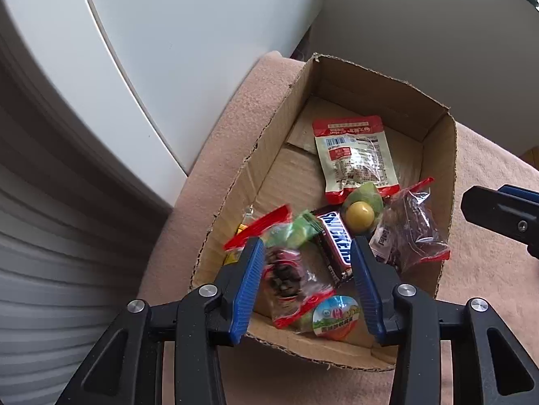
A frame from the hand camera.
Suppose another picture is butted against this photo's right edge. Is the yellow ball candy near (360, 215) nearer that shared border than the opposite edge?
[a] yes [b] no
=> [a] yes
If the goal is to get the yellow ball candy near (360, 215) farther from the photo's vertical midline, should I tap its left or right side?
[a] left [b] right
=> [a] left
